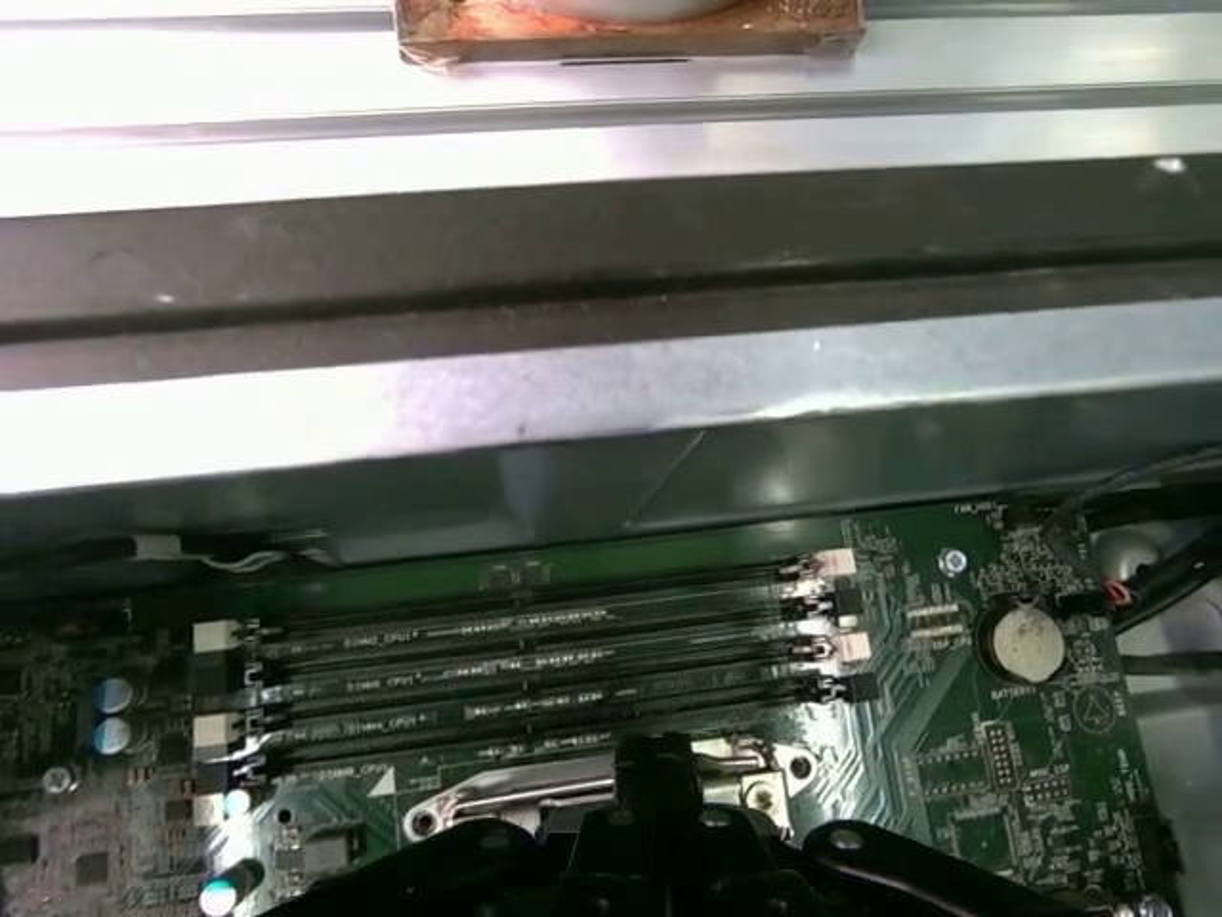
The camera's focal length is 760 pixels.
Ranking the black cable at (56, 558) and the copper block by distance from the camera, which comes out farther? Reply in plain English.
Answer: Looks like the copper block.
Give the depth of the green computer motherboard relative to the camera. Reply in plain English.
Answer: About 0.203 meters from the camera.
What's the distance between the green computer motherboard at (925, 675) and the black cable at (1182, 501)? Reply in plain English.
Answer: It's about 0.114 meters.
